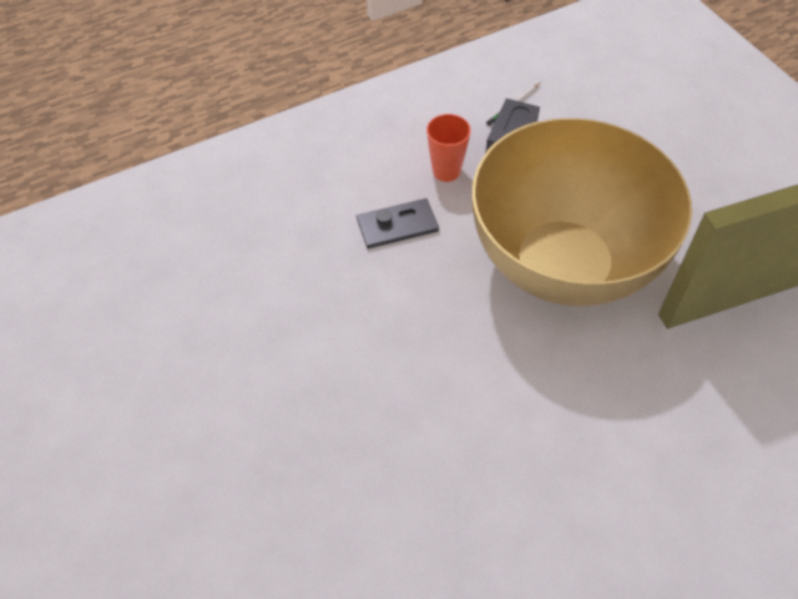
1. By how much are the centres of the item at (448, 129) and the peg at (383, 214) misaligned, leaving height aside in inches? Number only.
5
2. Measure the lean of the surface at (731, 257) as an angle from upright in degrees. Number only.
0
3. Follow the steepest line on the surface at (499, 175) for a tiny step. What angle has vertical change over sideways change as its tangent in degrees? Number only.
70
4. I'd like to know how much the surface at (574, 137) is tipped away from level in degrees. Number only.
80
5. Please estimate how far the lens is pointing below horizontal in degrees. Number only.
56
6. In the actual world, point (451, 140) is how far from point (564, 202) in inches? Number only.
7
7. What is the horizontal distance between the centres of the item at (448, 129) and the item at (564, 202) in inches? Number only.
8
